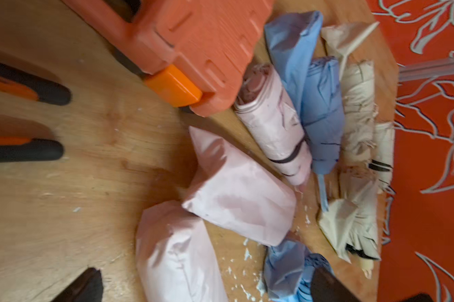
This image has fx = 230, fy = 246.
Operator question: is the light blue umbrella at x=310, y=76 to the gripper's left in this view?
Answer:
Nope
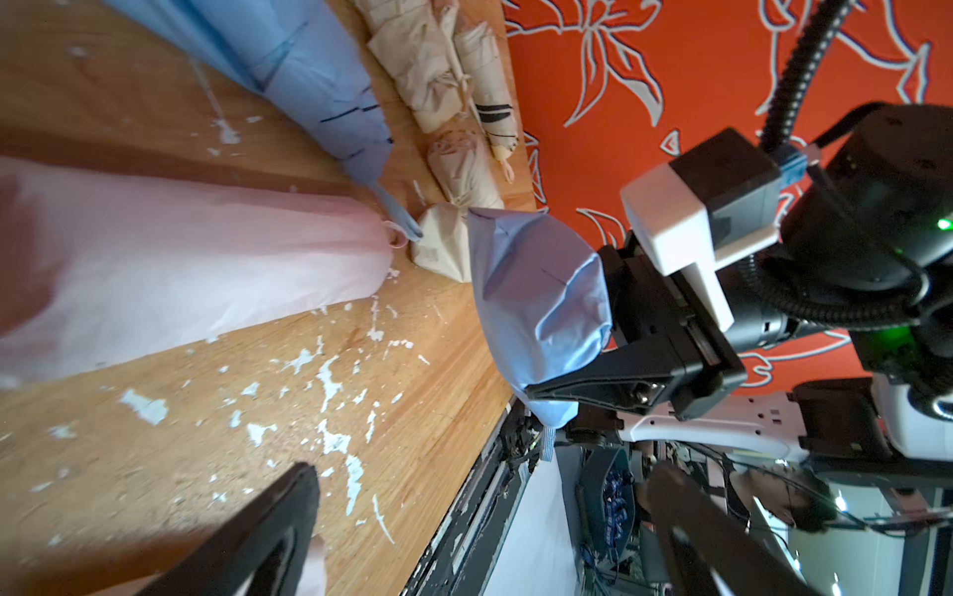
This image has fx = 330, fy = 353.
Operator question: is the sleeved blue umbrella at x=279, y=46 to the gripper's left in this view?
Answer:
Yep
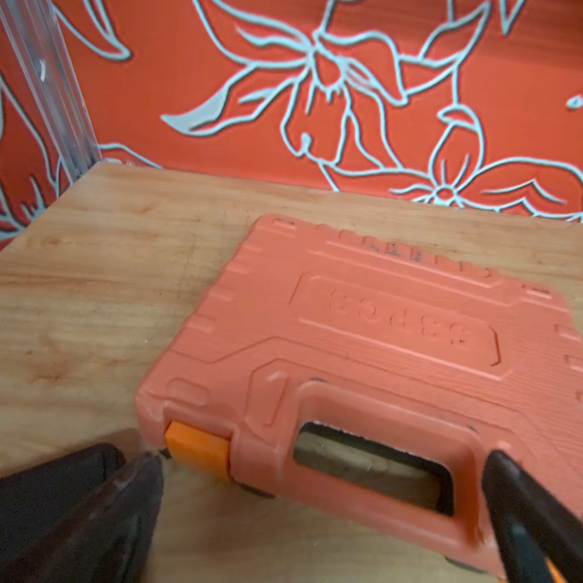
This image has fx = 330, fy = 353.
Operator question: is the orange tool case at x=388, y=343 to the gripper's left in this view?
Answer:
Nope
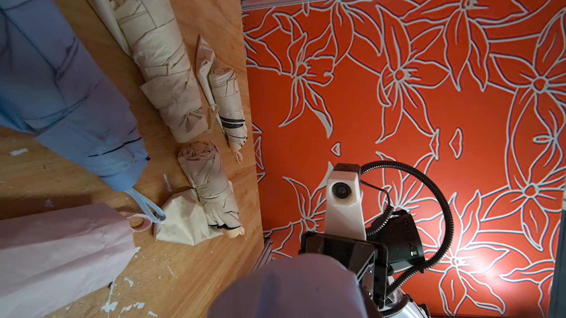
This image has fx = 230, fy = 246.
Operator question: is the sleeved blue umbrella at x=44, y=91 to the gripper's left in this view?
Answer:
Yep
